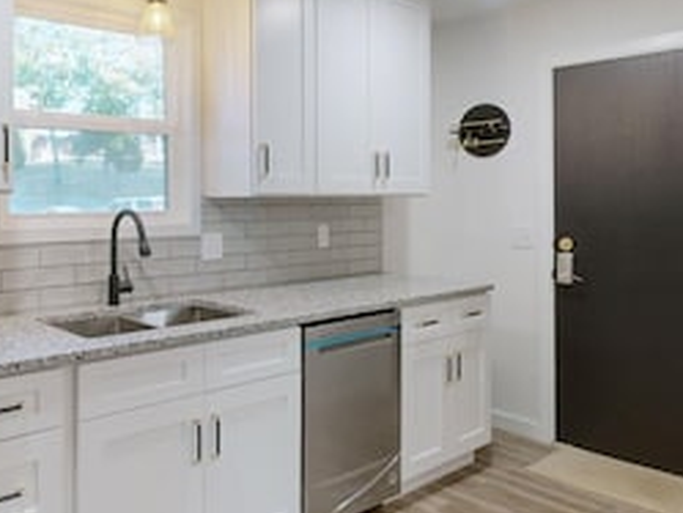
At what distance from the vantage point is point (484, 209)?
437 centimetres

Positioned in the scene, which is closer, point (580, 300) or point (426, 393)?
point (426, 393)

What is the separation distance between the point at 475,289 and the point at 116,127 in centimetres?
195

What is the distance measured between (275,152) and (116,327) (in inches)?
40.1

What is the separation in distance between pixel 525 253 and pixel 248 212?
1.74m

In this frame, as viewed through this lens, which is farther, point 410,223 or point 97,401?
point 410,223

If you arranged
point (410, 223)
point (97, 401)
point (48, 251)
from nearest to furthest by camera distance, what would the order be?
point (97, 401) < point (48, 251) < point (410, 223)

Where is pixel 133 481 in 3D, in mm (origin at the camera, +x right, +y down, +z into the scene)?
(-666, 704, 2117)

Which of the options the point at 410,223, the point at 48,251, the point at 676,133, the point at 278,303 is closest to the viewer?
the point at 48,251

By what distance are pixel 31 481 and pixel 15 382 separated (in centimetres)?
29

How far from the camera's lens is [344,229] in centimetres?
392

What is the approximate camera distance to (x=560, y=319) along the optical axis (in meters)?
4.20

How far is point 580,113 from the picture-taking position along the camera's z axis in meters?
4.00

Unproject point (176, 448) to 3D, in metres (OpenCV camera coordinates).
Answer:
(-0.56, 0.63, 2.24)

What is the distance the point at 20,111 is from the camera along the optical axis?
2.40 meters

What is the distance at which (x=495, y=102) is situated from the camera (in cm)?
429

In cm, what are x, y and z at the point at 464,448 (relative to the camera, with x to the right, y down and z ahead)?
(54, 91, 366)

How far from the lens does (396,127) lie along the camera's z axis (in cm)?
363

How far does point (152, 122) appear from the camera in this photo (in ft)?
9.42

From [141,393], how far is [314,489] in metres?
0.97

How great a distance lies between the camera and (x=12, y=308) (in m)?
2.36

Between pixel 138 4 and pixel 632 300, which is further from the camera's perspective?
pixel 632 300

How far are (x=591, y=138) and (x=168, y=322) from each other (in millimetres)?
2478
